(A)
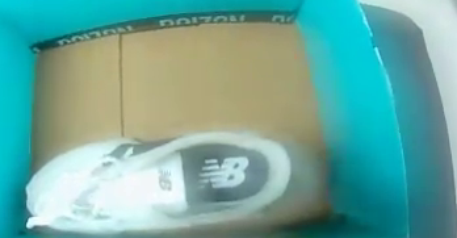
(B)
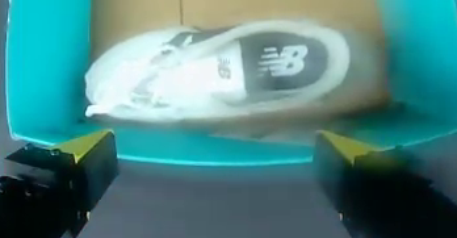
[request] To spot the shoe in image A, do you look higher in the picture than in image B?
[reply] No
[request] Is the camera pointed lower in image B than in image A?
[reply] Yes
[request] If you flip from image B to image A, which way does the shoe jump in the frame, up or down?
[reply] Down
